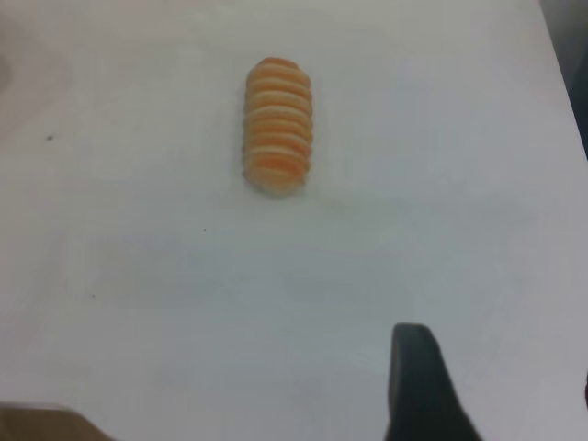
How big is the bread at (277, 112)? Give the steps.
Real size ≈ 13.6 cm
Opposite edges: (276, 197), (279, 58)
Size in pixels = √((279 - 276)² + (197 - 58)²) = 139 px
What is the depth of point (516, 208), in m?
0.508
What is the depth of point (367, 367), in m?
0.430
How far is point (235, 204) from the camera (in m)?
0.498
